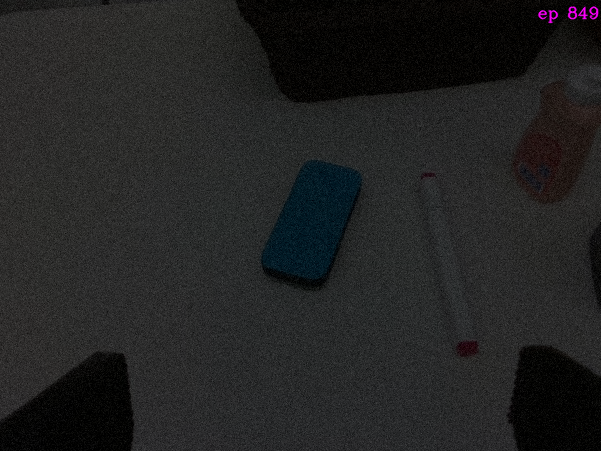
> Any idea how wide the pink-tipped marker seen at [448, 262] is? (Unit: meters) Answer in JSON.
{"result_m": 0.016}
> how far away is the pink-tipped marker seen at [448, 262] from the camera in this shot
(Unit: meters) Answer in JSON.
{"result_m": 0.404}
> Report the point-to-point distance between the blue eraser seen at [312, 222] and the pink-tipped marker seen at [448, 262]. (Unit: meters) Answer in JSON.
{"result_m": 0.101}
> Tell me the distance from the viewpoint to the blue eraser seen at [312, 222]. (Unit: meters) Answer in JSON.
{"result_m": 0.415}
